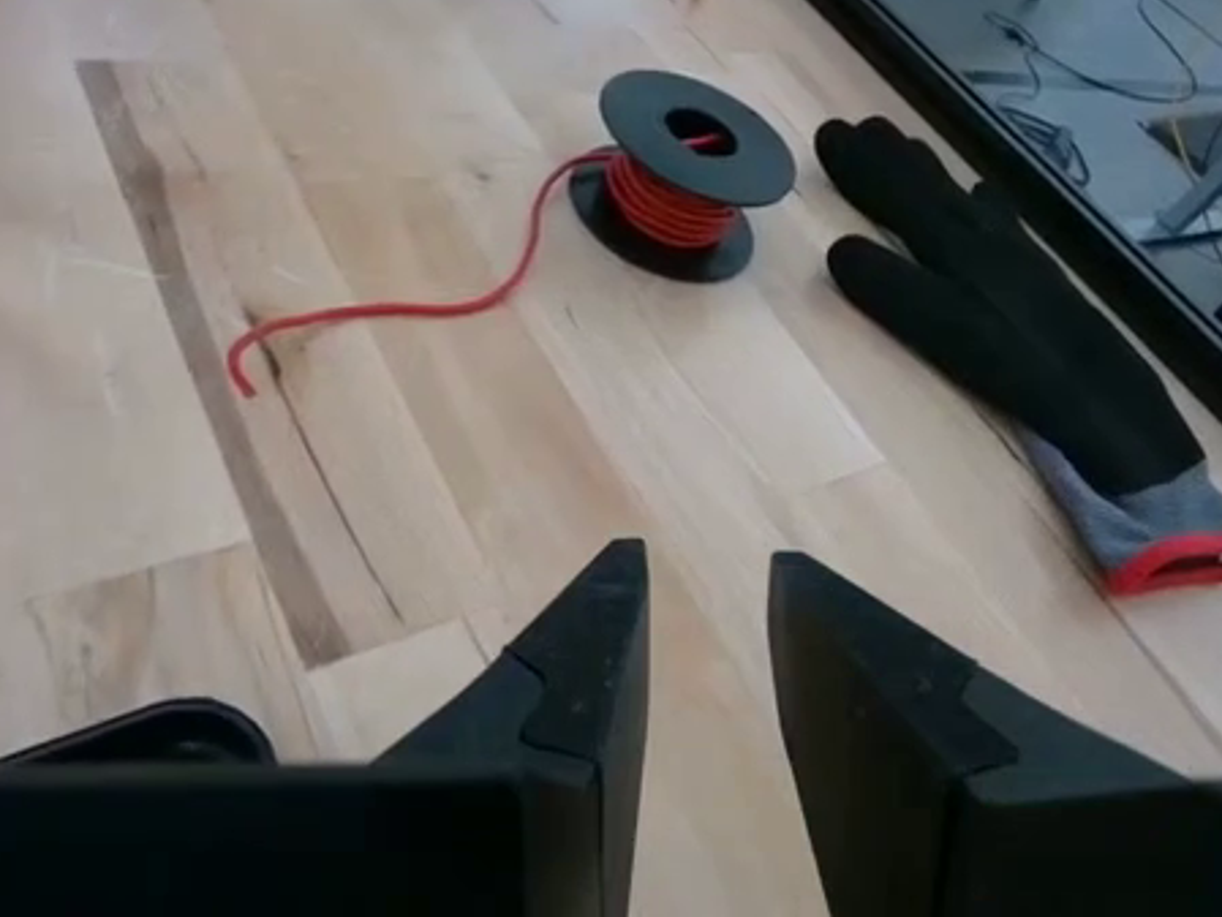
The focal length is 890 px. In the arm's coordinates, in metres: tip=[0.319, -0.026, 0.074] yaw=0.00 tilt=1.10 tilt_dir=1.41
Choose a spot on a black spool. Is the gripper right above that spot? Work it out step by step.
Black spool: pixel (665, 110)
Where the gripper would land: (552, 806)
Error right in the image ≈ 0.016 m
Error up in the image ≈ 0.207 m
Image right, in the arm's axes = (cos(yaw), sin(yaw)) = (cos(0.00), sin(0.00)) = (1.000, 0.000)
Image up, in the arm's axes = (-sin(yaw), cos(yaw)) = (0.000, 1.000)
Move = error right × image right + error up × image up = 0.016 × (1.000, 0.000) + 0.207 × (0.000, 1.000) = (0.016, 0.207) m
Goal = tip + move = (0.319, -0.026) + (0.016, 0.207) = (0.335, 0.181) m
Length of the move = √(0.016² + 0.207²) = 0.208 m
Lined up (within 0.02 m)? 0.208 ≥ 0.02, so no
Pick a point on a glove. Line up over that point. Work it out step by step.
Glove: pixel (986, 306)
Where the gripper would land: (552, 806)
Error right in the image ≈ 0.142 m
Error up in the image ≈ 0.179 m
Image right, in the arm's axes = (cos(yaw), sin(yaw)) = (cos(0.00), sin(0.00)) = (1.000, 0.000)
Image up, in the arm's axes = (-sin(yaw), cos(yaw)) = (0.000, 1.000)
Move = error right × image right + error up × image up = 0.142 × (1.000, 0.000) + 0.179 × (0.000, 1.000) = (0.142, 0.179) m
Goal = tip + move = (0.319, -0.026) + (0.142, 0.179) = (0.461, 0.153) m
Length of the move = √(0.142² + 0.179²) = 0.228 m
Already lined up (within 0.02 m)? 0.228 ≥ 0.02, so no
